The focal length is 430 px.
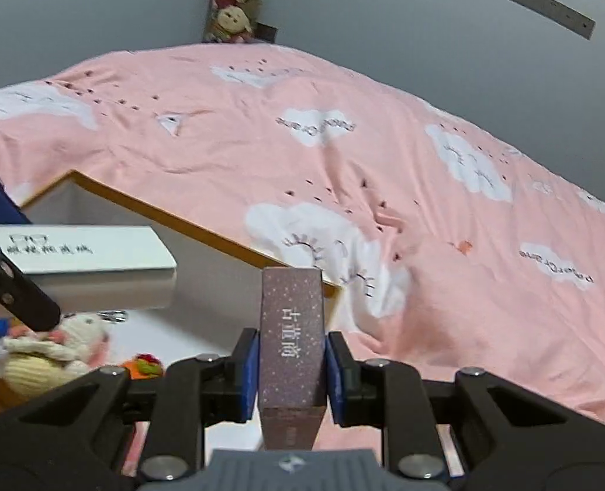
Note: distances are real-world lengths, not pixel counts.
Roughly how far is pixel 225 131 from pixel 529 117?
162.2 cm

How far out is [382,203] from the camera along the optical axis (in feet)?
2.204

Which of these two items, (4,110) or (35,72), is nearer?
(4,110)

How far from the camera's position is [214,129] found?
2.421 ft

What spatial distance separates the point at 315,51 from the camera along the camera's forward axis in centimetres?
210.0

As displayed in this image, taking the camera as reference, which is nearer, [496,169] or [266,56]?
[496,169]

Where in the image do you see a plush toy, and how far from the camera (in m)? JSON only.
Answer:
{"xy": [56, 346], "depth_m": 0.296}

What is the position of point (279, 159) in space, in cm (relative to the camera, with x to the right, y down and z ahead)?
(-4.0, -14.7, 73.7)

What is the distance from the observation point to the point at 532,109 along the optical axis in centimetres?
175.2

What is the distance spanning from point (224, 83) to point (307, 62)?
416 mm

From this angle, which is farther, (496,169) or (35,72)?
(35,72)

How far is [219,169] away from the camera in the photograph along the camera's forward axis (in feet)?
2.094

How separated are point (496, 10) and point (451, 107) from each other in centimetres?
53.0

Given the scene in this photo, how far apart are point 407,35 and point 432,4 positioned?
0.651ft

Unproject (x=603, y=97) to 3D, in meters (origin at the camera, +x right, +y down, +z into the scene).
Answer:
(1.369, -0.663, 1.553)

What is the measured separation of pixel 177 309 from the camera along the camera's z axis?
17.35 inches

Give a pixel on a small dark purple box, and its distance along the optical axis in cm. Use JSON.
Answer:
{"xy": [290, 340], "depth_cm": 12.6}

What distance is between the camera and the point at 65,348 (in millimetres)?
303

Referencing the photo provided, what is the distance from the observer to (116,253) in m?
0.206
